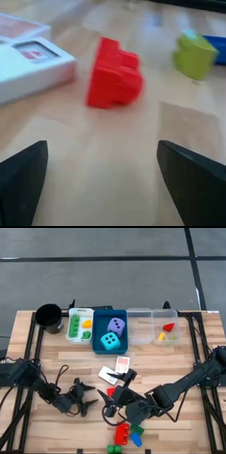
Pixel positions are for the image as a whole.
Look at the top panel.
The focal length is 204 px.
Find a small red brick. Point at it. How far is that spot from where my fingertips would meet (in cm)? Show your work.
Where the fingertips would meet: at (106, 150), depth ≈ 11.0 cm
Small red brick: at (114, 75), depth ≈ 13.9 cm
Forward = object depth - fingertip depth = 13.9 - 11.0 = 2.9 cm
Right of the fingertips ≈ 0.8 cm
Down from the fingertips ≈ -4.6 cm
Distance = √(forward² + right² + down²) = √(2.9² + 0.8² + (-4.6)²) = 5.5 cm
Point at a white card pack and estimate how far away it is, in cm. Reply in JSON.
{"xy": [5, 69], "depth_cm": 15.0}
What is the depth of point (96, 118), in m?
0.148
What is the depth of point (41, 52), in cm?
17.7
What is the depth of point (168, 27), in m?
0.345
